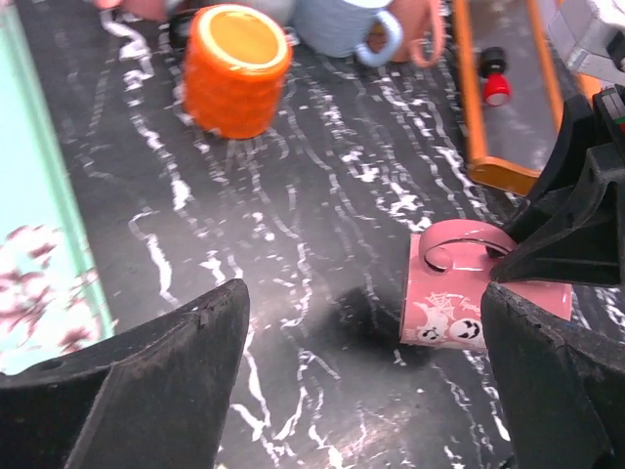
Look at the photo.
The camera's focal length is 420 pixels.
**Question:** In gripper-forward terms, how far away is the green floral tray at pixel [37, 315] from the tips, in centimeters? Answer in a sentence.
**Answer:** Counting only the direction the gripper points, the green floral tray is ahead of the jaw tips by 5.9 cm.

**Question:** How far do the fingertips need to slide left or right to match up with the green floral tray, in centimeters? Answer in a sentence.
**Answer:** Seen from the wrist camera, the green floral tray is offset from the fingertips by 22.4 cm left.

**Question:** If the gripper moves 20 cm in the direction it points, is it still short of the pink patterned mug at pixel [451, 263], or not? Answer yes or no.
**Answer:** No.

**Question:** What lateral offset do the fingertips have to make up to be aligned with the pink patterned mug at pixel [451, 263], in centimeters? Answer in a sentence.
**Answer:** The sideways correction needed to align the end effector with the pink patterned mug at pixel [451, 263] is 5.9 cm right.

